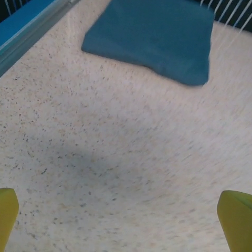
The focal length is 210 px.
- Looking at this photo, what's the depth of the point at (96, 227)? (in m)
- approx. 0.209 m
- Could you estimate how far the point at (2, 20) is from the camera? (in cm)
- approx. 37.7 cm
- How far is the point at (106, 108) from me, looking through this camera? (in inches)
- approx. 11.5 in
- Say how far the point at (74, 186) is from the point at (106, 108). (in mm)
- approx. 118 mm
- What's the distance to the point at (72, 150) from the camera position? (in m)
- approx. 0.248 m
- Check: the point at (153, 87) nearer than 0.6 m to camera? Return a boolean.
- true
